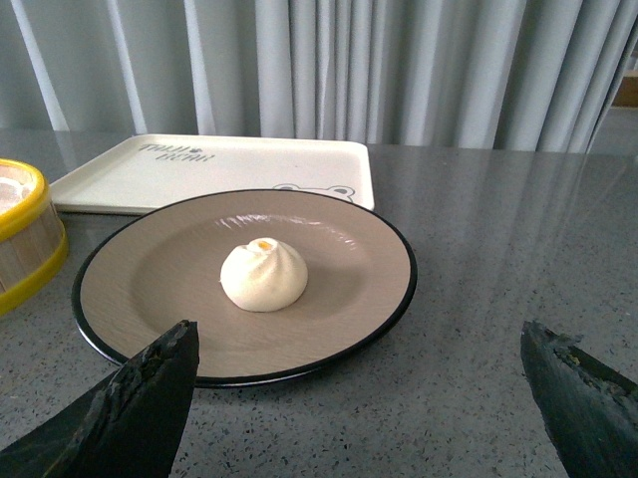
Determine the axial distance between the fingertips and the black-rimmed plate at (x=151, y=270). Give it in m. approx. 0.16 metres
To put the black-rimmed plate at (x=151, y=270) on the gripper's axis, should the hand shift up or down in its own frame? down
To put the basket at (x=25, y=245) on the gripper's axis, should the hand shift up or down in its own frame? down
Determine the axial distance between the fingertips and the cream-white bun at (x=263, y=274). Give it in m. approx. 0.13 metres
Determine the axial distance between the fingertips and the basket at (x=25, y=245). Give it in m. approx. 0.18 metres
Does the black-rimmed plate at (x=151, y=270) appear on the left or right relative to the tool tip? left
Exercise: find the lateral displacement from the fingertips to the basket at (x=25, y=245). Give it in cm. left: 23 centimetres
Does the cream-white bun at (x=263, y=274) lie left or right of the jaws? left
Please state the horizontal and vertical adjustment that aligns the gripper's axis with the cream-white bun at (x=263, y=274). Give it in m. left: 0.04 metres, down: 0.07 metres
